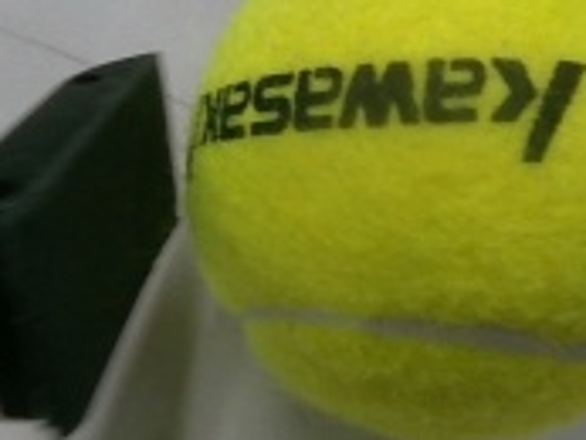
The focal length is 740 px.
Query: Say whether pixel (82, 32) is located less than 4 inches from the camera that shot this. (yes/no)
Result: no
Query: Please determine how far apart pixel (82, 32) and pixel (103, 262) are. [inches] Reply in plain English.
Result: About 2.7 inches apart.
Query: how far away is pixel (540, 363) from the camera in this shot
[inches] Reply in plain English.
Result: I'd say 2.5 inches.
